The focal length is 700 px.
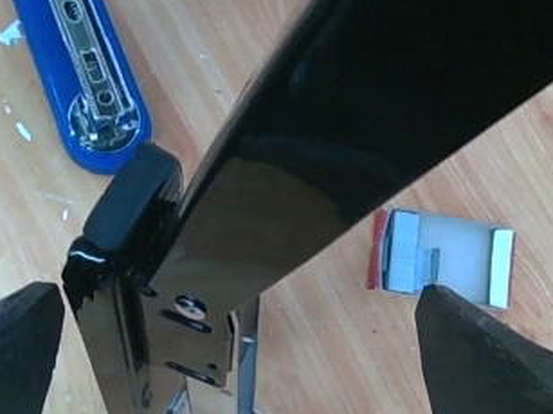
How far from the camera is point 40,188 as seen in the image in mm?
284

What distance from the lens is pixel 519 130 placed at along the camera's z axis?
1.158 feet

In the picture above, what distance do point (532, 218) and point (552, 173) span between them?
2.7 centimetres

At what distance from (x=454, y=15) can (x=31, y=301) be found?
0.325ft

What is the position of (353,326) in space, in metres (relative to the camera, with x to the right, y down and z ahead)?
(0.034, 0.053, 0.313)

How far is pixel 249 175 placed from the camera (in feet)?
0.316

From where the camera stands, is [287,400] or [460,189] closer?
[287,400]

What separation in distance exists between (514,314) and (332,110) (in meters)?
0.283

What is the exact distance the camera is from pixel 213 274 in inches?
4.82

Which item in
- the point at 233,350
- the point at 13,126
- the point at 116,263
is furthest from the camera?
the point at 13,126

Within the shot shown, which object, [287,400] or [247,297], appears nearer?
[247,297]

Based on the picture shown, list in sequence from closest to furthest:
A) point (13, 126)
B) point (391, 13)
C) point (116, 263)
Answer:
point (391, 13) → point (116, 263) → point (13, 126)

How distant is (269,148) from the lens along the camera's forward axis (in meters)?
0.090

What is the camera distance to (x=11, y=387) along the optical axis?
4.83 inches

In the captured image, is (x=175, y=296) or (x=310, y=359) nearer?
(x=175, y=296)

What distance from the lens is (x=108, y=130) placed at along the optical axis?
283 millimetres

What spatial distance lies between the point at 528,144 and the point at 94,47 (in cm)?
21.6

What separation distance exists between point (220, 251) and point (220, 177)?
2.0 cm

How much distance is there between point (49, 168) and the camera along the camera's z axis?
0.286 meters

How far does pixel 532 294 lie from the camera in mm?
341

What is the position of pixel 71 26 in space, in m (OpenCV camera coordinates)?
(-0.079, -0.070, 0.270)

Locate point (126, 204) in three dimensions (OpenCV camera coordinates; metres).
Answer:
(-0.027, 0.000, 0.127)
